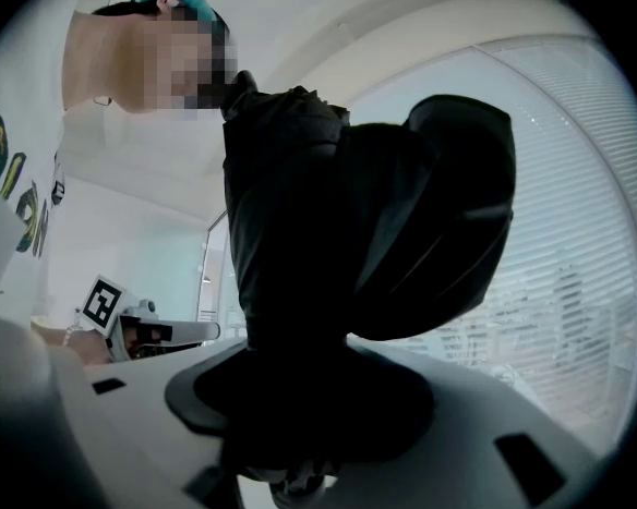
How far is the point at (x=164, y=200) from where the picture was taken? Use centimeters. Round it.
162 centimeters.
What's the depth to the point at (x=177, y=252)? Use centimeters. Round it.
167 centimeters.
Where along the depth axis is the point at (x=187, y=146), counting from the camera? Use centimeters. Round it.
160 centimeters.
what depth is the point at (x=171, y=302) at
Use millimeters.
1515 millimeters.
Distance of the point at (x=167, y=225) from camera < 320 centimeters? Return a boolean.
True
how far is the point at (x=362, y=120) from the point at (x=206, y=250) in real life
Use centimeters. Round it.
219 centimeters.
